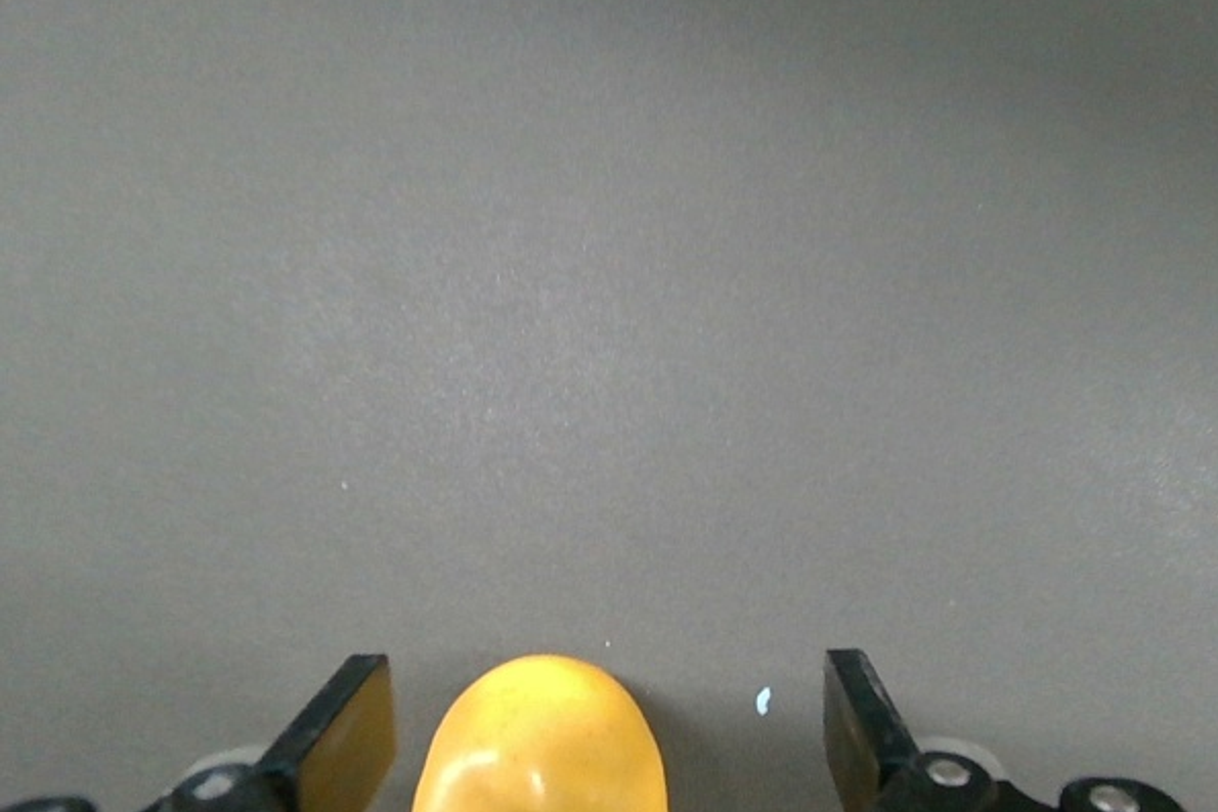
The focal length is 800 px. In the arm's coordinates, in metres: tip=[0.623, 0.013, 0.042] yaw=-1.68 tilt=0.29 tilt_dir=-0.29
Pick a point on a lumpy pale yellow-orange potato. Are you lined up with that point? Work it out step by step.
Lumpy pale yellow-orange potato: pixel (539, 780)
Spot straight below the gripper: (612, 696)
Error right in the picture ≈ -0.015 m
Error up in the picture ≈ -0.014 m
Picture right, in the arm's axes = (cos(yaw), sin(yaw)) = (cos(-1.68), sin(-1.68)) = (-0.109, -0.994)
Picture up, in the arm's axes = (-sin(yaw), cos(yaw)) = (0.994, -0.109)
Move = error right * picture right + error up * picture up = -0.015 * (-0.109, -0.994) + (-0.014) * (0.994, -0.109) = (-0.012, 0.016) m
Goal = tip + move = (0.623, 0.013) + (-0.012, 0.016) = (0.611, 0.029) m
Length of the move = sqrt((-0.012)^2 + 0.016^2) = 0.02000 m
Lined up (within 0.02 m)? 0.02000 >= 0.02, so no
